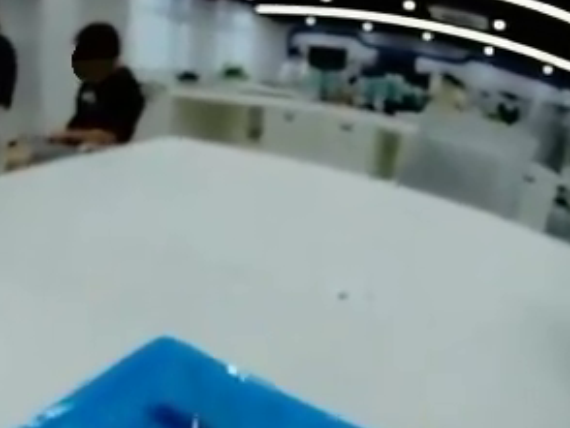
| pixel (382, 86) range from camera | 4.60m |
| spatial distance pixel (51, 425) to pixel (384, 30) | 5.27m |
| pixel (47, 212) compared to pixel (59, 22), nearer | Pixel (47, 212) |
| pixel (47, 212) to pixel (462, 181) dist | 1.19m |
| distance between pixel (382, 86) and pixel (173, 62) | 2.54m |
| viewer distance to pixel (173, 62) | 4.75m |
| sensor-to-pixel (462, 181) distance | 1.26m |
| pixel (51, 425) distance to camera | 0.15m |
